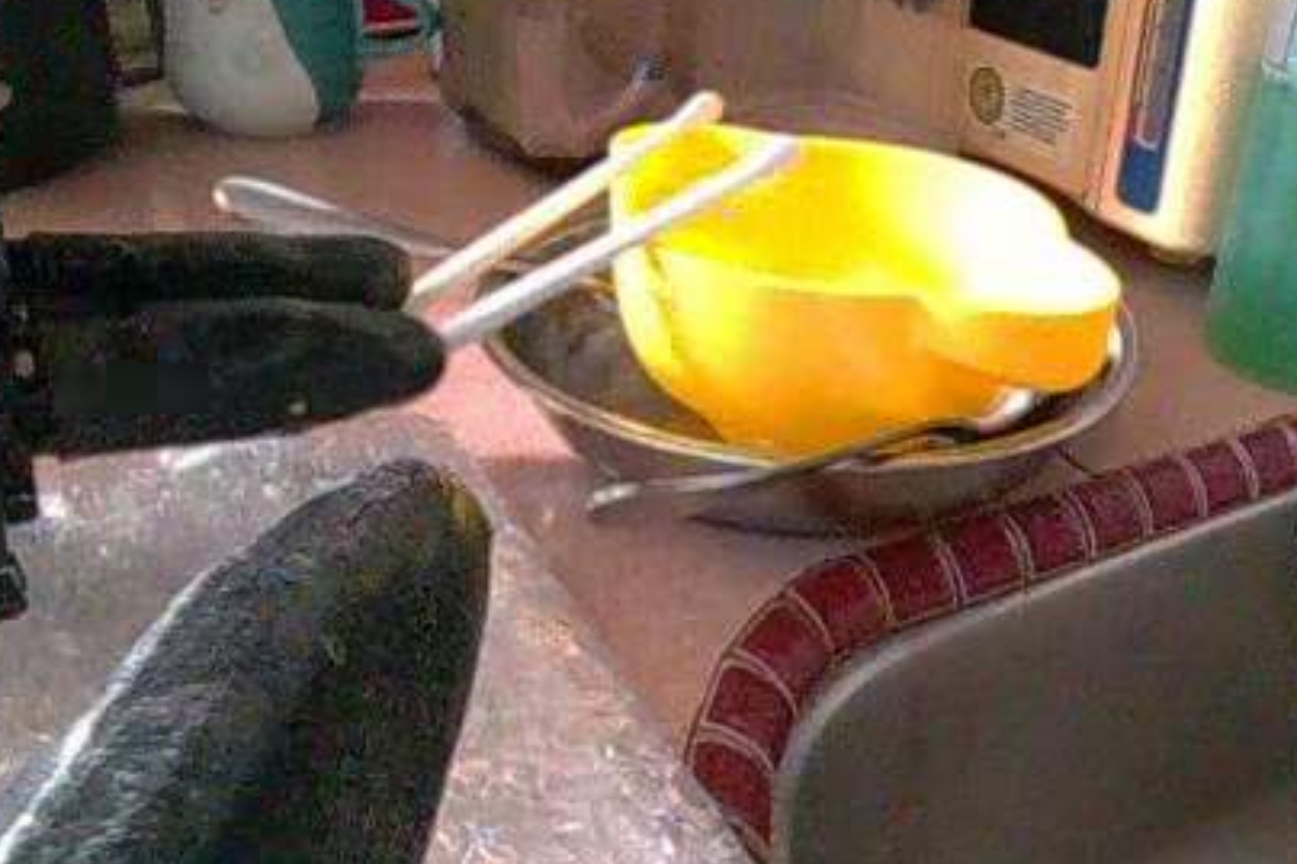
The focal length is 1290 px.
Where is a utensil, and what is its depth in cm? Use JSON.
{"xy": [678, 496], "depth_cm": 28.0}
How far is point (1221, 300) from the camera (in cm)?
37.6
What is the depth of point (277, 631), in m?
0.070
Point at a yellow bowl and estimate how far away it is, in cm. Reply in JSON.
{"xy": [871, 313], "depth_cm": 26.3}
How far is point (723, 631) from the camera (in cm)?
25.7
